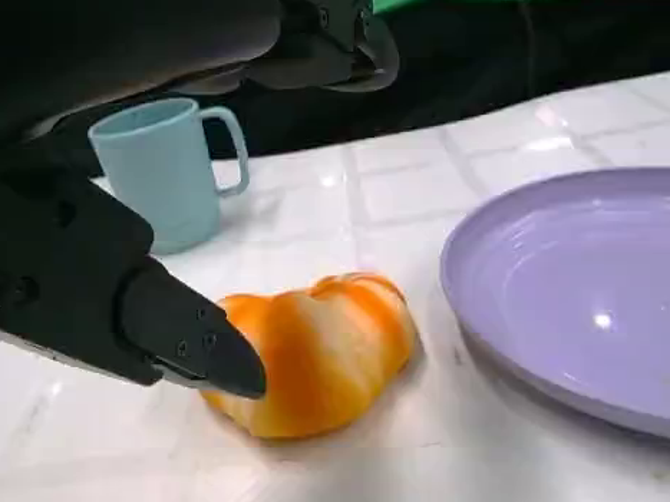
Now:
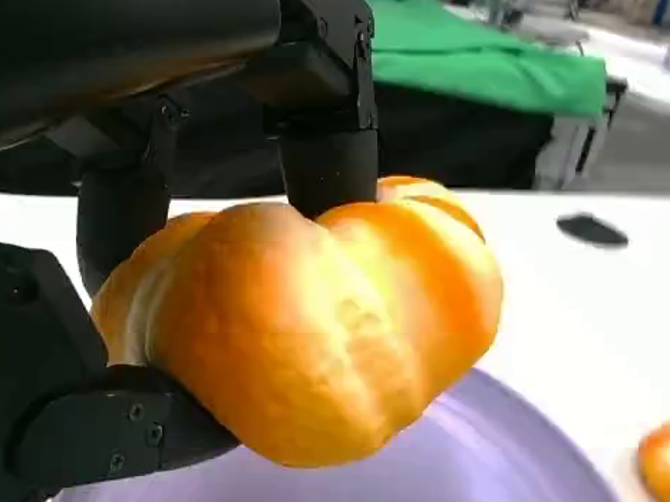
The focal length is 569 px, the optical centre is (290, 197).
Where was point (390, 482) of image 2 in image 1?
out of view
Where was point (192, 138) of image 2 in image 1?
[393, 89]
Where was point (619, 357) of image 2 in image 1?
out of view
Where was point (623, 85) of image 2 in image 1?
out of view
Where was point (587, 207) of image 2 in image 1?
out of view
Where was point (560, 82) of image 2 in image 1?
out of view
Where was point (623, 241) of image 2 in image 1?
out of view
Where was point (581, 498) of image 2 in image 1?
out of view
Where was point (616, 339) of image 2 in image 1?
out of view
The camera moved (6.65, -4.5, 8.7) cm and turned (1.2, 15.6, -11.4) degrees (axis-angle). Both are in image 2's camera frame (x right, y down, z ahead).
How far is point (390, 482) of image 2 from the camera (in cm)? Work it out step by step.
Match in image 1: out of view, so can't triangulate
Depth by eye ≈ 22.5 cm
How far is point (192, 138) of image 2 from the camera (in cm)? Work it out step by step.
Match in image 1: (393, 89)
Lens distortion: small
Corrected for the turn = (393, 89) rotated by (-1.2, -15.6, 11.4) degrees = (256, 110)
Parallax in x = 256 - 192 = 64 px
Pixels from centre = 256 - 290 = -34 px
Depth = (focal length * move right - pixels from centre * move ahead) / parallax = (569 * 6.65 - (-34) * 8.7) / 64 = (3783.85 - (-295.8)) / 64 = 4079.65 / 64 = 63.7 cm
